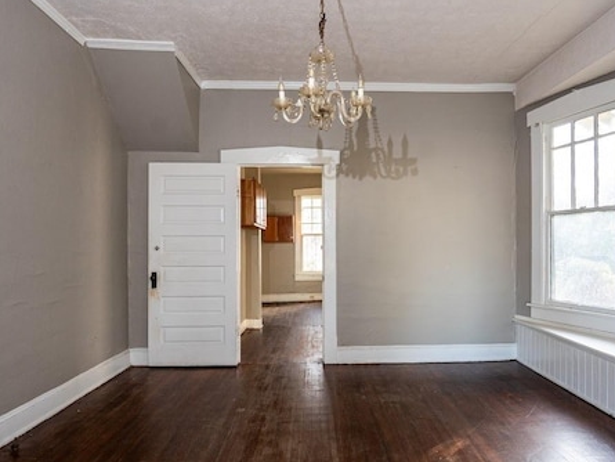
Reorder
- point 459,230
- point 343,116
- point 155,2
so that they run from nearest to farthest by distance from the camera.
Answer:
point 343,116
point 155,2
point 459,230

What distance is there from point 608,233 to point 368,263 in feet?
7.17

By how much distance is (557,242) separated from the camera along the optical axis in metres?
4.02

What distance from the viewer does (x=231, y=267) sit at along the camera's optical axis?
4.58 meters

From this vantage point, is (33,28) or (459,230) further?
(459,230)

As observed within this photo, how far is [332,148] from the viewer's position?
4.63 metres

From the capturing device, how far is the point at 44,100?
3.35 meters

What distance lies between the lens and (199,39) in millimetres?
3743

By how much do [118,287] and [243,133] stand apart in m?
1.95

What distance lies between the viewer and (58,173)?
351 centimetres

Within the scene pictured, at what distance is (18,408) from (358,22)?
11.6 ft

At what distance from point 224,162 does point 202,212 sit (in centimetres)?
56

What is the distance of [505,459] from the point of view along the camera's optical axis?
2461mm

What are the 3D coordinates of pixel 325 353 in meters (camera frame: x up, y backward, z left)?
(-1.27, -4.58, -0.20)

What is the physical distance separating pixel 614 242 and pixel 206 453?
3376mm

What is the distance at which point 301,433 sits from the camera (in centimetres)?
291

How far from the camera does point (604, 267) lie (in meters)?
3.50

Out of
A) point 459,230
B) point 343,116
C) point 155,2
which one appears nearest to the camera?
point 343,116

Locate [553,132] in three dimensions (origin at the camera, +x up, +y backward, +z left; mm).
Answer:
(947, -4105, -2364)

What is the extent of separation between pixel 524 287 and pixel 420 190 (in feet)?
4.80

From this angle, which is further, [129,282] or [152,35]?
[129,282]

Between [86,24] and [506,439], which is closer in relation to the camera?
[506,439]

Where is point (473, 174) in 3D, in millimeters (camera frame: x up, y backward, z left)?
(592, -4603, -1766)
